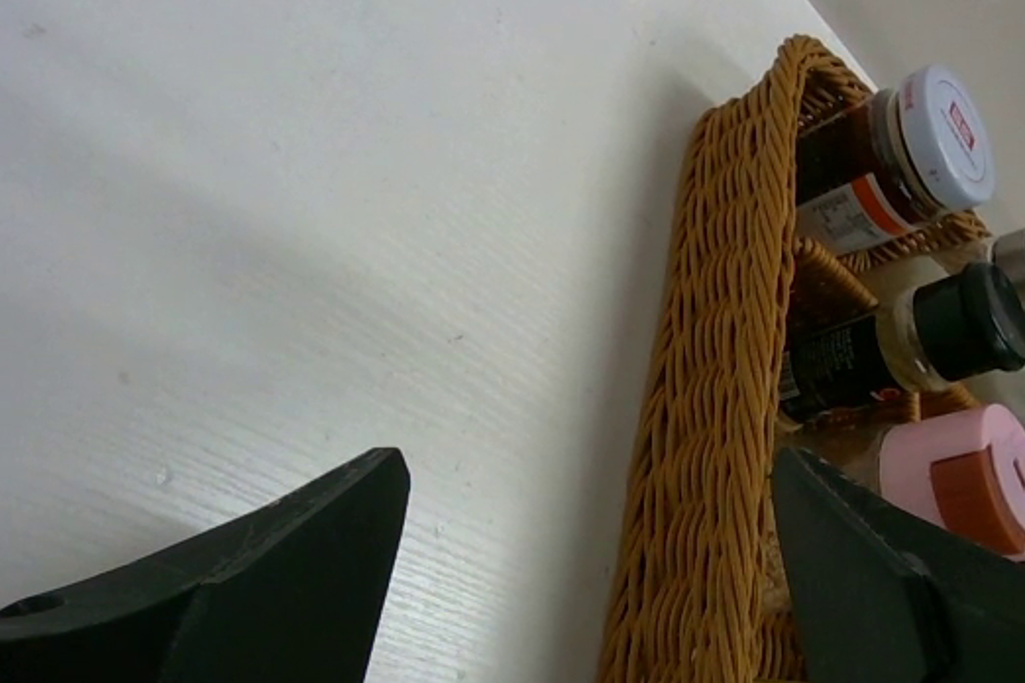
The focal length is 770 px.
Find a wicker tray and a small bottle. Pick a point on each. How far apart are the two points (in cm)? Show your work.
Wicker tray: pixel (688, 642), depth ≈ 21.9 cm
Small bottle: pixel (902, 161), depth ≈ 30.6 cm
Difference across the image ≈ 18.9 cm
Depth difference = 30.6 − 21.9 = 8.7 cm
Total distance = √(difference across the image² + depth difference²) = √(18.9² + 8.7²) = 20.8 cm
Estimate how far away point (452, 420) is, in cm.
23.5
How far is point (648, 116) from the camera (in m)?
0.35
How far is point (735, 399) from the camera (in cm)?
25.0
